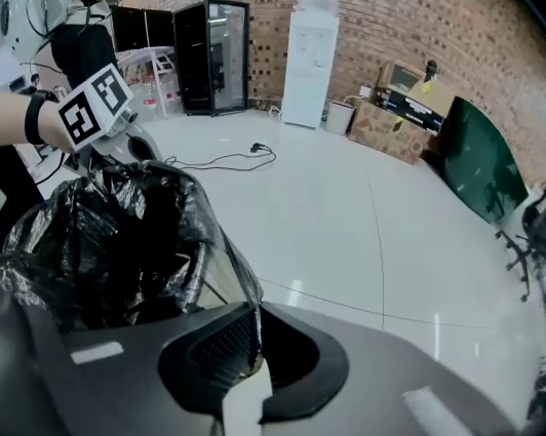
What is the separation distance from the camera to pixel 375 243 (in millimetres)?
481

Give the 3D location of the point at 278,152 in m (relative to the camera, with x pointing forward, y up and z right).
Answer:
(0.811, 0.355, 0.034)

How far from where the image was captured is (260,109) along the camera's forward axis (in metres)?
1.471

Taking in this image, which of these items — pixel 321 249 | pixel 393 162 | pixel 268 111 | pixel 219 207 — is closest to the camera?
pixel 321 249

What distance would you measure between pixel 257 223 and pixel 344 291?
0.321 metres

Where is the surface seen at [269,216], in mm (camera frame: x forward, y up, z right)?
(507, 4, -12)

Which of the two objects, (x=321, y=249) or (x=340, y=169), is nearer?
(x=321, y=249)

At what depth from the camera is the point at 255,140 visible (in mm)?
898

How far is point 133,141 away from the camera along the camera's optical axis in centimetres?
17.4

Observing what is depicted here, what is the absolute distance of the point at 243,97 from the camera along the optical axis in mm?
1325

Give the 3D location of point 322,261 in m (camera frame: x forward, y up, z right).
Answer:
(0.422, -0.120, 0.142)

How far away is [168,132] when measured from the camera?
983mm

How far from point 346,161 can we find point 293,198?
0.501 m

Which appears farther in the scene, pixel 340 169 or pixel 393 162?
pixel 393 162

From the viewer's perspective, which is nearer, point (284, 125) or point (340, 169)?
point (340, 169)

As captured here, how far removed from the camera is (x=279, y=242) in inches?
17.65

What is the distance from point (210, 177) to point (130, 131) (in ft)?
1.512

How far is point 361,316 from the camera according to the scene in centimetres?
32.8

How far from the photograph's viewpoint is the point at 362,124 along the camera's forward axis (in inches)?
39.08

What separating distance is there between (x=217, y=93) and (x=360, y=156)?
1294 millimetres

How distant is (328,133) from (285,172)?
74.4cm

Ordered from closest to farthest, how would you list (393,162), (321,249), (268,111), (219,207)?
(321,249) < (219,207) < (393,162) < (268,111)

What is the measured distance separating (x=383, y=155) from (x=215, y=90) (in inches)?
58.46
